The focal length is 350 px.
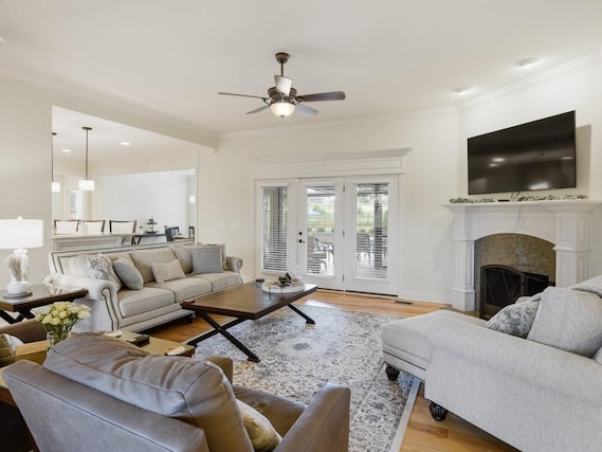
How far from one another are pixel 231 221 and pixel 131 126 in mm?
2442

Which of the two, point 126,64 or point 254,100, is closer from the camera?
point 126,64

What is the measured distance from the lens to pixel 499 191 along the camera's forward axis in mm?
4320

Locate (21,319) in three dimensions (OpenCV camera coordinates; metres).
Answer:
(-2.63, 0.88, 3.32)

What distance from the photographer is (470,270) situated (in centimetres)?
477

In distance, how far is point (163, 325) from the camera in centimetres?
419

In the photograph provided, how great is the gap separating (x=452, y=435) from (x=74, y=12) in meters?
4.16

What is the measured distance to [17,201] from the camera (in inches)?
155

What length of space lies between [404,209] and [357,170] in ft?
3.31

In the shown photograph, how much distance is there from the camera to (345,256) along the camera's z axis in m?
5.91

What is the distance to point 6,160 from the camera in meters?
3.84

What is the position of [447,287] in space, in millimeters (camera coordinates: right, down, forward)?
(2194, 920, 5119)

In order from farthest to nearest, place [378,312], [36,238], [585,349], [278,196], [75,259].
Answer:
[278,196] → [378,312] → [75,259] → [36,238] → [585,349]

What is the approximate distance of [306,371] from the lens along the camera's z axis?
115 inches

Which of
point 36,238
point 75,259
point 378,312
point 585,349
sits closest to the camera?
point 585,349

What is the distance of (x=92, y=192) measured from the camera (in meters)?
9.13

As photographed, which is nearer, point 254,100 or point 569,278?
point 569,278

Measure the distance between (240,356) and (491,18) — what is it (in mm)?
3663

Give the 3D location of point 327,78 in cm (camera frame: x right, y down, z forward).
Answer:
(32, -175, 411)

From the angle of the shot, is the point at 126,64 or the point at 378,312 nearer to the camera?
the point at 126,64

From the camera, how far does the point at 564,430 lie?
5.27ft

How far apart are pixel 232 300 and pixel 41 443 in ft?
7.97

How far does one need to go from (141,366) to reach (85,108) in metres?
4.82
